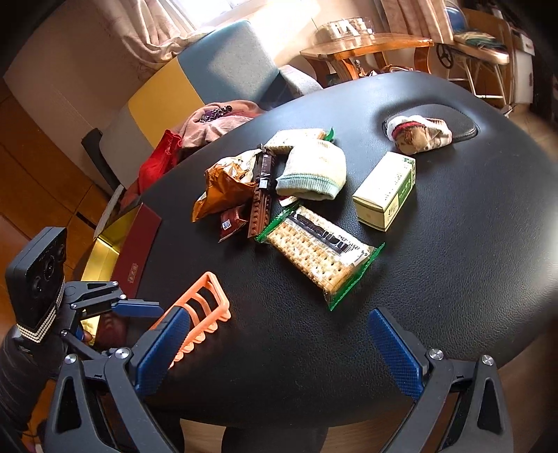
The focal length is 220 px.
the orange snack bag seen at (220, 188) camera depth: 10.1 inches
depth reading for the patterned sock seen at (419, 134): 6.8 inches
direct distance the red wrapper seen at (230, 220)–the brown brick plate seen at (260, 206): 1.5 inches
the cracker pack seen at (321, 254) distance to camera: 6.5 inches
